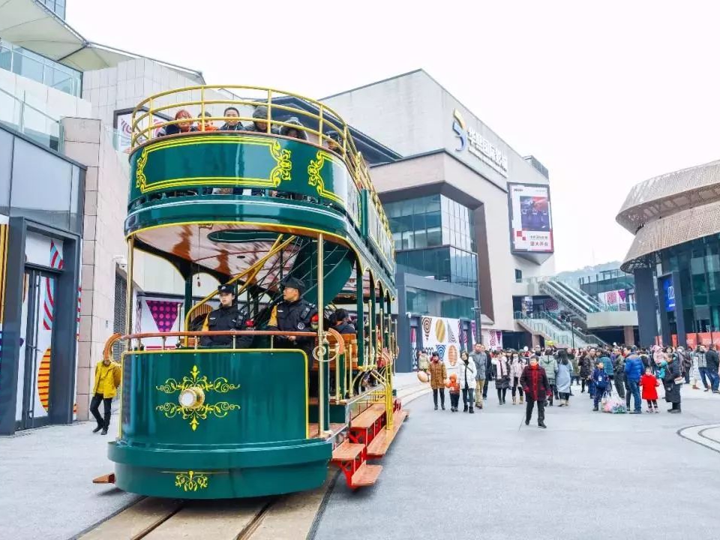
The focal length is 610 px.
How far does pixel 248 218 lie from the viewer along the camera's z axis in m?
6.48

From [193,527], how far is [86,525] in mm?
979

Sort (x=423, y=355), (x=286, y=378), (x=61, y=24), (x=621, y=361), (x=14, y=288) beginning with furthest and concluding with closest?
(x=61, y=24), (x=423, y=355), (x=621, y=361), (x=14, y=288), (x=286, y=378)

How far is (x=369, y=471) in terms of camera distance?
727 centimetres

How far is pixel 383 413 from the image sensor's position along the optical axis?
10.9m

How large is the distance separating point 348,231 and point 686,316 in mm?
44809

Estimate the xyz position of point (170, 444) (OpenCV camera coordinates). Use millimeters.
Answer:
(-1868, 1719, 6031)

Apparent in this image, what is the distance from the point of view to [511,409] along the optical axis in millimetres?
17245

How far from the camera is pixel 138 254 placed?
64.6 ft

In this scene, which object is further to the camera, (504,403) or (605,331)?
(605,331)

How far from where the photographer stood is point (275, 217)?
6588mm

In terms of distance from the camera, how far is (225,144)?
6.62 m

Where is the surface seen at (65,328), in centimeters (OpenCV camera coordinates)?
(-647, 128, 1344)

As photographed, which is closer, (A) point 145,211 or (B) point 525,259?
(A) point 145,211

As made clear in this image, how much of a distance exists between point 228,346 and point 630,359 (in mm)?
12609

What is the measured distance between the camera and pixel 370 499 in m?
6.69

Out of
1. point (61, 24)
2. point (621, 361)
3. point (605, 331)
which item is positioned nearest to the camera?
point (621, 361)

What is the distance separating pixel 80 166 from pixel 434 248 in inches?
1469

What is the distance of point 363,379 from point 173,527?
15.7 feet

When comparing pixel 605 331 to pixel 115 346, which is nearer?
pixel 115 346

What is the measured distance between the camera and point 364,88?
56.1 m

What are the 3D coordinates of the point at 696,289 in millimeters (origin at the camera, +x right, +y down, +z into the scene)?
(24180, 1425, 44060)

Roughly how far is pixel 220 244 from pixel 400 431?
21.8 feet
